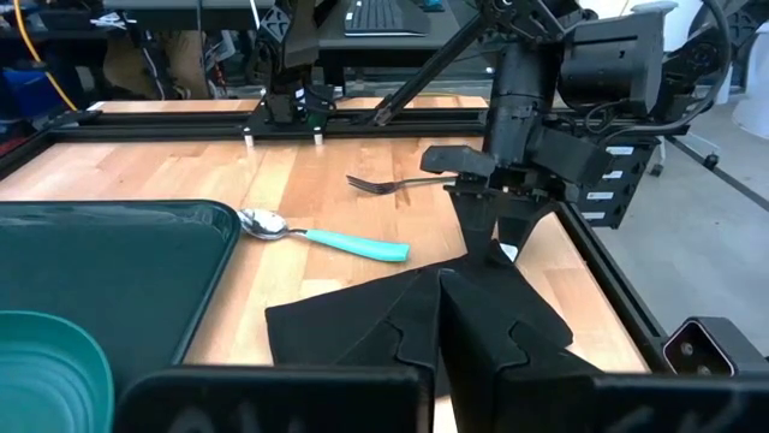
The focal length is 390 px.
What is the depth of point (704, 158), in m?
2.362
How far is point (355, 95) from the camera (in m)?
0.735
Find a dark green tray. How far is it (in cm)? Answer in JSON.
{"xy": [113, 265], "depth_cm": 38.2}
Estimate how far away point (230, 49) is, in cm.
251.8
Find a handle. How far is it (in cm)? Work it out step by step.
Location: (386, 251)
Edges: (309, 238), (407, 254)
Span in the image = √((407 − 309)² + (254 − 238)²) = 99 px
Real span ≈ 10.6 cm
Distance = focal length × real span ÷ span in the image = 390 × 10.6 ÷ 99 = 41.8 cm
